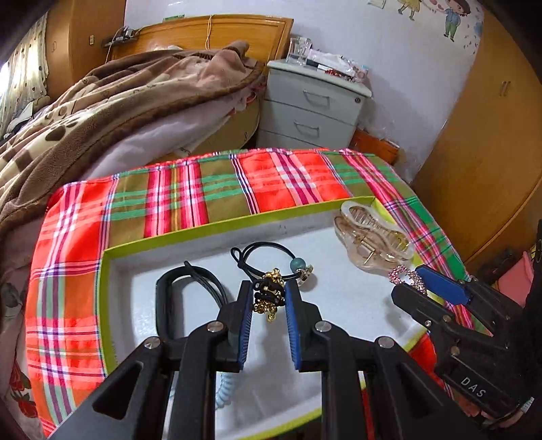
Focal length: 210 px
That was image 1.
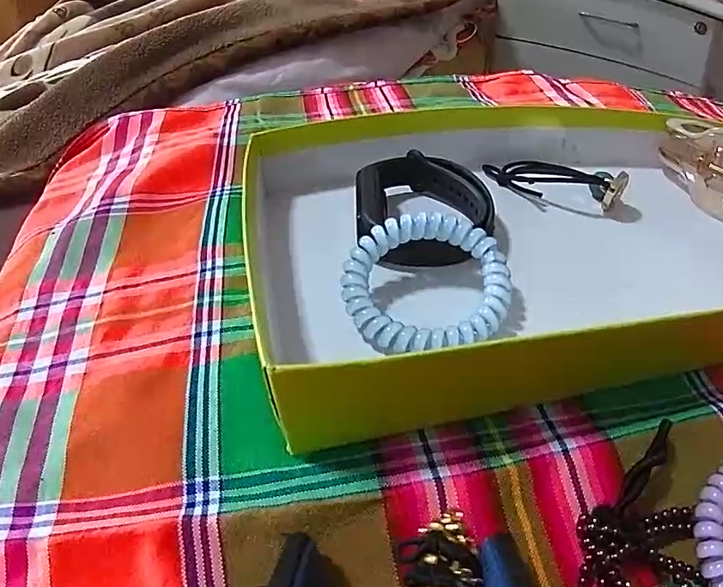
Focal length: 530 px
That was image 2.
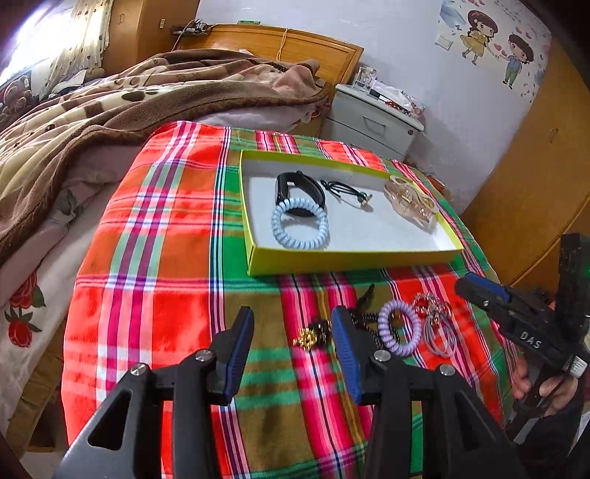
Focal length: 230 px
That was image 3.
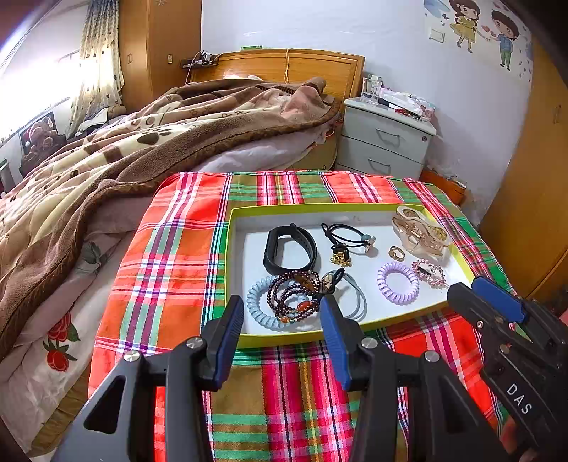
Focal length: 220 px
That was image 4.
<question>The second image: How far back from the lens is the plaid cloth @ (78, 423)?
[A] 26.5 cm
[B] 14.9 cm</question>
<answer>[B]</answer>
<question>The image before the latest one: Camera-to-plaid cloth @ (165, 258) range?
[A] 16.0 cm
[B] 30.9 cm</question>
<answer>[A]</answer>
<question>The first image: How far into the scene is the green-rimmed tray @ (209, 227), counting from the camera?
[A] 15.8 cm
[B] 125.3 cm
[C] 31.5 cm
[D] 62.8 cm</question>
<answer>[A]</answer>
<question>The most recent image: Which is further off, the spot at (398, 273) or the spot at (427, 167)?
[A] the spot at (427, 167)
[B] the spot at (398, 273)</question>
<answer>[A]</answer>
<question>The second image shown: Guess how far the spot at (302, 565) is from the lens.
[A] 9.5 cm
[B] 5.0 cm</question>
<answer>[A]</answer>
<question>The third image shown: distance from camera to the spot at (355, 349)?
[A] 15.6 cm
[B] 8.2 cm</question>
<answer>[B]</answer>
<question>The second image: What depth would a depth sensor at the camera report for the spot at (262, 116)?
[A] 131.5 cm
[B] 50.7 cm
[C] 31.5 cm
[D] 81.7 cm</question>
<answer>[C]</answer>
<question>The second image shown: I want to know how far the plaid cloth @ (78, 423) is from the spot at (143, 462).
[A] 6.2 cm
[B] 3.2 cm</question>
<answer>[B]</answer>
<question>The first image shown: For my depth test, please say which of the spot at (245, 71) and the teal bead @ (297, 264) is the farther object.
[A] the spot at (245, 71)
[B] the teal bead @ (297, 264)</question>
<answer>[A]</answer>
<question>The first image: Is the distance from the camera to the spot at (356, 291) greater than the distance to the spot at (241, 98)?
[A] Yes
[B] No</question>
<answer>[B]</answer>
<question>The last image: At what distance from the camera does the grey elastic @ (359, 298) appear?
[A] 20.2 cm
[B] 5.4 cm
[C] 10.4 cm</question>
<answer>[A]</answer>
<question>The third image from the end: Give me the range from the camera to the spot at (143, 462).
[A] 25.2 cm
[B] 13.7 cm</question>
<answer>[B]</answer>
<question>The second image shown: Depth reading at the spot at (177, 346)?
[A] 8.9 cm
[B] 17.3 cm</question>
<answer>[B]</answer>
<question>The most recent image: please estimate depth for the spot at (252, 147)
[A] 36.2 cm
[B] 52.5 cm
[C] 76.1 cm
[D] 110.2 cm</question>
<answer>[B]</answer>
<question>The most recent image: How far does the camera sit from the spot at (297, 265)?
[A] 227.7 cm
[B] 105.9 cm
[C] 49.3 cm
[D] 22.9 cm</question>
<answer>[D]</answer>
